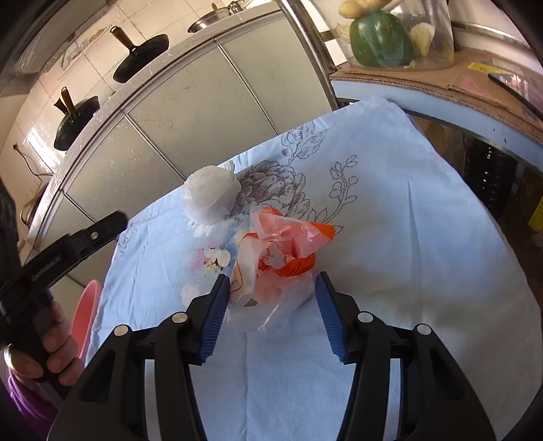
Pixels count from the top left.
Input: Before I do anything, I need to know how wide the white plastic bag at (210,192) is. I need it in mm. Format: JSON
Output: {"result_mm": 62}
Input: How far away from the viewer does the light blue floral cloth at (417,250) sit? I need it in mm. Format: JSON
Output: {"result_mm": 107}
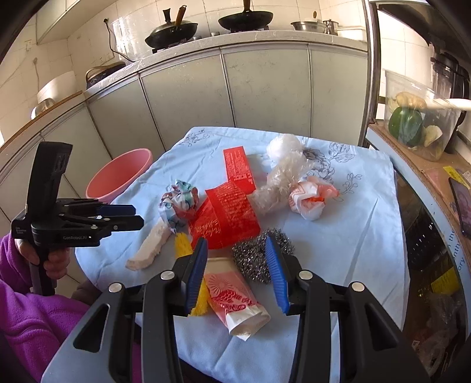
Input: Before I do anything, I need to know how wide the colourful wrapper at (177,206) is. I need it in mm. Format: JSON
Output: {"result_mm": 66}
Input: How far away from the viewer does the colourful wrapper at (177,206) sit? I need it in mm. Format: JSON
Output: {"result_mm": 238}
